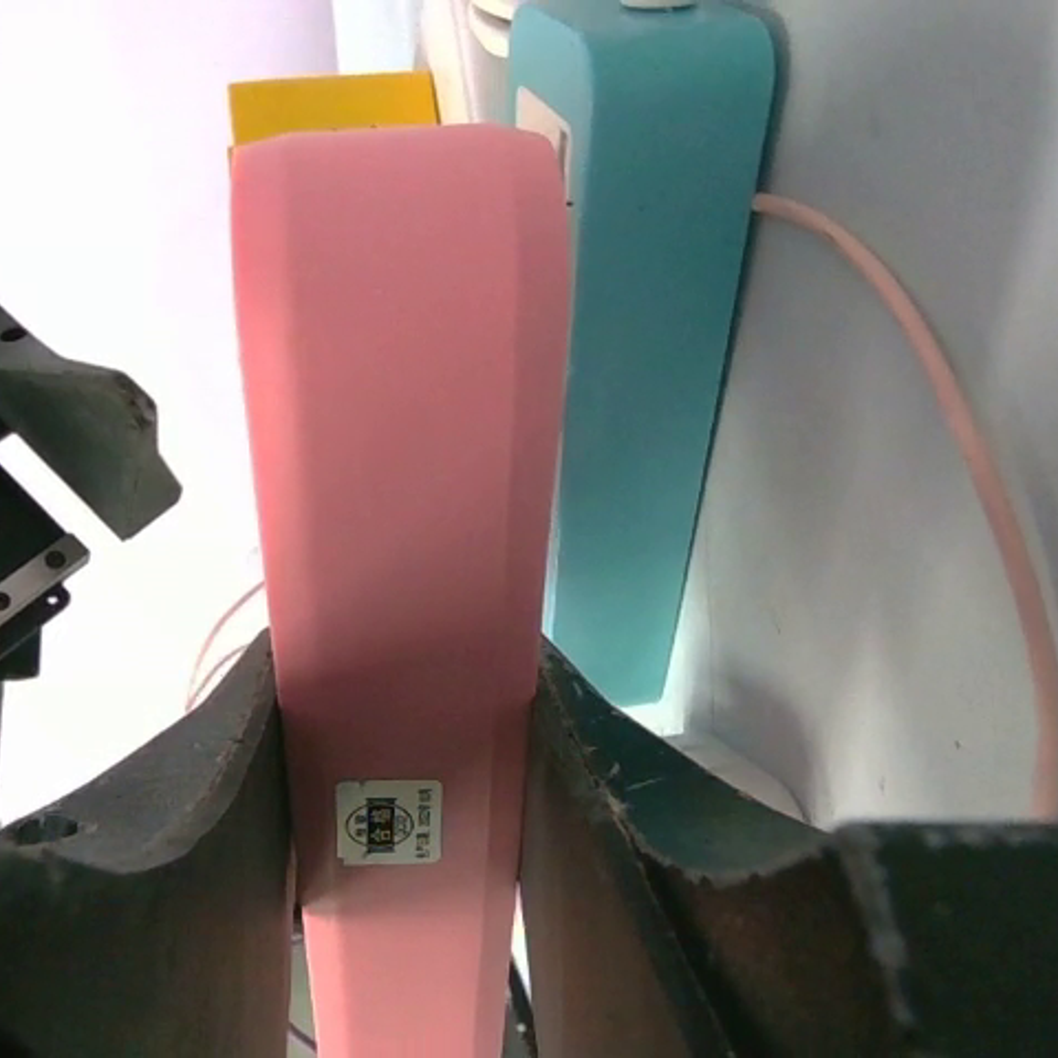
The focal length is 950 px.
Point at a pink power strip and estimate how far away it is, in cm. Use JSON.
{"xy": [397, 221], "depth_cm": 8.5}
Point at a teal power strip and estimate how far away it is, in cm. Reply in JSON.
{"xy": [644, 87], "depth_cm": 14.8}
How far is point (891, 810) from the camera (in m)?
0.147
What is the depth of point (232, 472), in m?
0.926
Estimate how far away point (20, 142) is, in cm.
82.5
